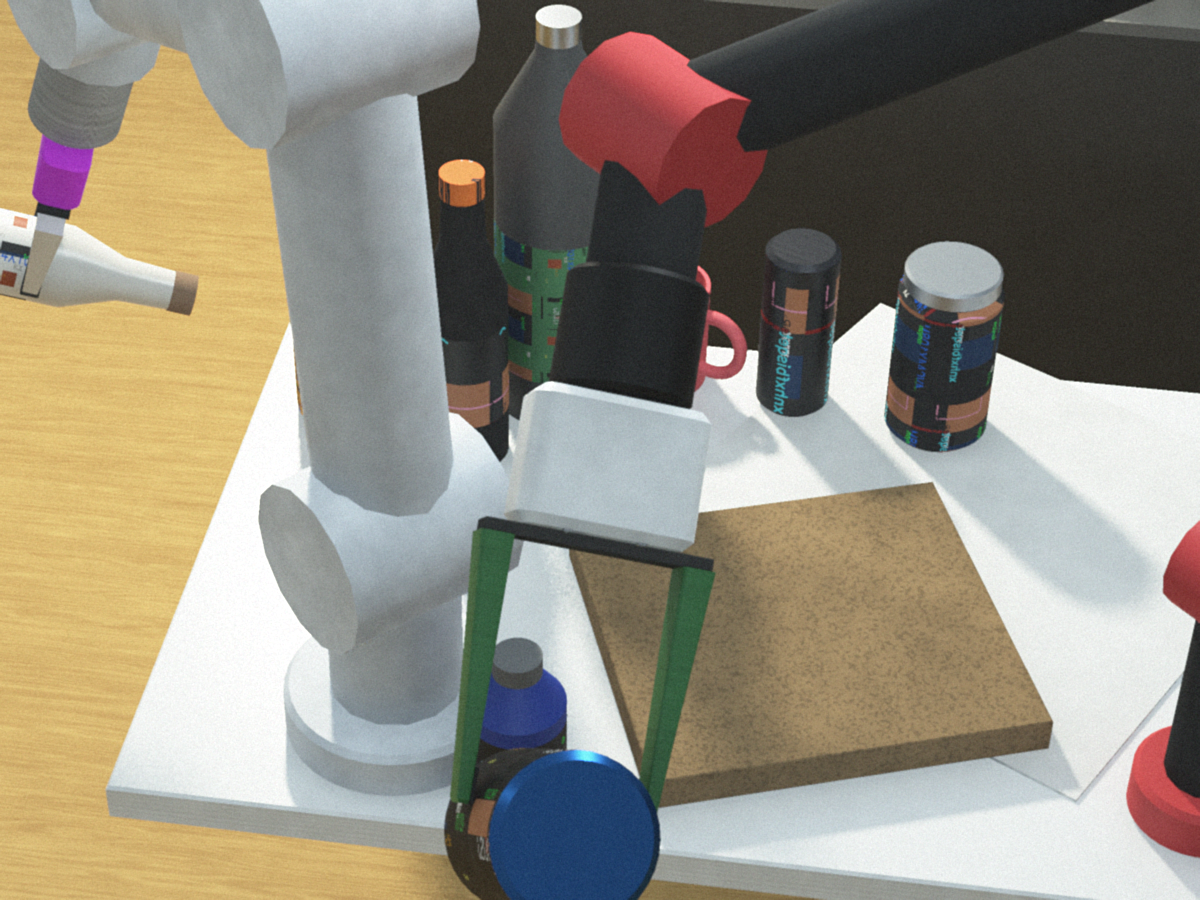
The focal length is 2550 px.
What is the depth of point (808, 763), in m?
1.552
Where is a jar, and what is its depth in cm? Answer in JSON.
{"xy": [944, 346], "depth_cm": 175.4}
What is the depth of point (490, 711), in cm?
148.6
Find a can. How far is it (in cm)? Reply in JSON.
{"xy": [797, 322], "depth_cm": 179.0}
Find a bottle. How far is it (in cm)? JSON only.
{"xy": [472, 307], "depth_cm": 170.9}
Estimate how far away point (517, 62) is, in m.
2.100
